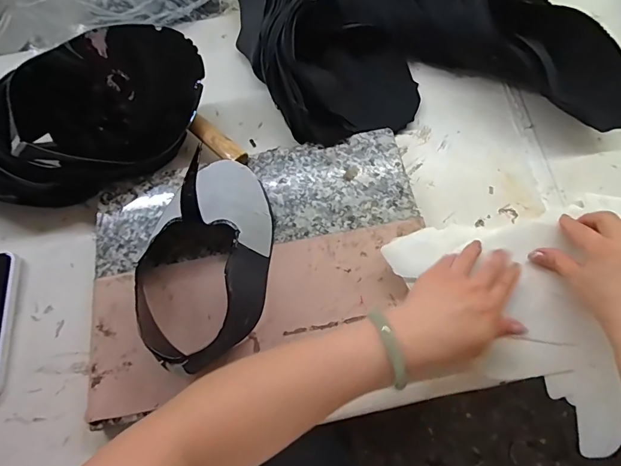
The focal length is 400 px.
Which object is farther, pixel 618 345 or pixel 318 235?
pixel 318 235

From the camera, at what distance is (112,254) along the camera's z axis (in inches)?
18.81

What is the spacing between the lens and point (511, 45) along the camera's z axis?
1.562 ft

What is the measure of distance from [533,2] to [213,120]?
452 millimetres

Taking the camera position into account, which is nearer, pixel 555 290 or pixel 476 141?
pixel 555 290

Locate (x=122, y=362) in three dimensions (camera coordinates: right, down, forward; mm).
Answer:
(-191, 131, 428)

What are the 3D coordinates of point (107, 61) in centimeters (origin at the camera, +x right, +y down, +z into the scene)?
(-24.0, -20.4, 47.8)

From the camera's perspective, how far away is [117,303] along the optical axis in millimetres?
455

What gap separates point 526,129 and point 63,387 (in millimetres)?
632

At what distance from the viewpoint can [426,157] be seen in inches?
20.63

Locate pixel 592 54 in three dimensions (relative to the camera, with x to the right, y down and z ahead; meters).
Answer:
(0.349, -0.220, 0.474)

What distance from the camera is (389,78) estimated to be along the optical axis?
55.8cm

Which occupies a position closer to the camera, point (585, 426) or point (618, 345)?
point (618, 345)

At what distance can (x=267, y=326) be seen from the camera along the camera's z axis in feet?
1.428

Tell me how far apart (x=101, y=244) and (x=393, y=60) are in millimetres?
459

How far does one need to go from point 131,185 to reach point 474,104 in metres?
0.468

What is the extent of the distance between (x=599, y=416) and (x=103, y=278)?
0.533 metres

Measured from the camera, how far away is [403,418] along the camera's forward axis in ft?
3.354

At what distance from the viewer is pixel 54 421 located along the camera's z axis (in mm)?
443

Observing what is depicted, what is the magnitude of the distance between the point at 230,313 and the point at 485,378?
26.9 centimetres

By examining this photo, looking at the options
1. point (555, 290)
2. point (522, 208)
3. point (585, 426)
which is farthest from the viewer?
point (522, 208)

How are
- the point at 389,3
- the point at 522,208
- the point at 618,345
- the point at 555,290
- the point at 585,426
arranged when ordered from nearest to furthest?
1. the point at 618,345
2. the point at 585,426
3. the point at 555,290
4. the point at 522,208
5. the point at 389,3

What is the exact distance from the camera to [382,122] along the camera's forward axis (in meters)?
0.531
